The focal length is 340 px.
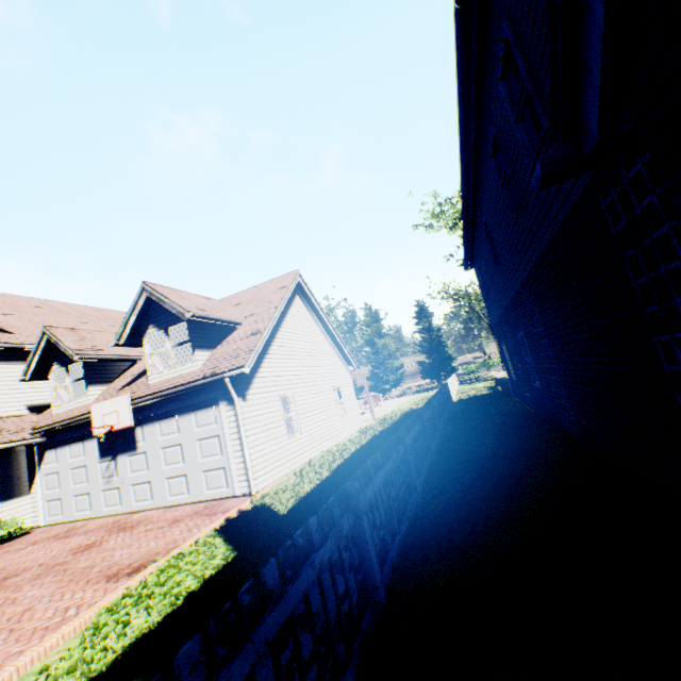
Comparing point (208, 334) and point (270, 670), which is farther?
point (208, 334)

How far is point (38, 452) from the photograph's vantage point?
1284 centimetres

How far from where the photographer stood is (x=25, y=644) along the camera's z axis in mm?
4578

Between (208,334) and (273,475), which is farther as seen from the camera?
(208,334)

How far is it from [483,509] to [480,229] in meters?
9.35

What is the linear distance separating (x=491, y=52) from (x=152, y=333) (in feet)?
37.5

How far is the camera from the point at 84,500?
38.8ft

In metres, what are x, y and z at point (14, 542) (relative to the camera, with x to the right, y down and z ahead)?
(-10.67, 6.60, 11.14)

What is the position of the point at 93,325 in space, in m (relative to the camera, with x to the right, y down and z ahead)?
(-13.87, -0.87, 19.09)

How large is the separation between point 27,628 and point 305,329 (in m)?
11.8

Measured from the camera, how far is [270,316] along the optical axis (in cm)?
1184

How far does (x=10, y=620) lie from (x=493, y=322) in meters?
16.9

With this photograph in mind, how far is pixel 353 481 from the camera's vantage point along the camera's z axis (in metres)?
3.33

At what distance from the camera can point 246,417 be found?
32.2 ft

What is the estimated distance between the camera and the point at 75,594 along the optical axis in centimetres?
580

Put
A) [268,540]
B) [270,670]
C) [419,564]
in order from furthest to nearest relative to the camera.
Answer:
[268,540] > [419,564] > [270,670]

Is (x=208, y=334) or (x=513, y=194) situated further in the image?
(x=208, y=334)

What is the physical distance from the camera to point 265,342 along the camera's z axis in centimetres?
1190

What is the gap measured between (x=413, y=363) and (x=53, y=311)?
185ft

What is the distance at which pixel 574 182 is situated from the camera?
3.78 metres

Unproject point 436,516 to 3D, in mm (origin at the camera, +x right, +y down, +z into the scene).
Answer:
(1379, 2521, 4875)

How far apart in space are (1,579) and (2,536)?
528cm

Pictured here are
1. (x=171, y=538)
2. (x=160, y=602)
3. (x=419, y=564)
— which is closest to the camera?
(x=419, y=564)
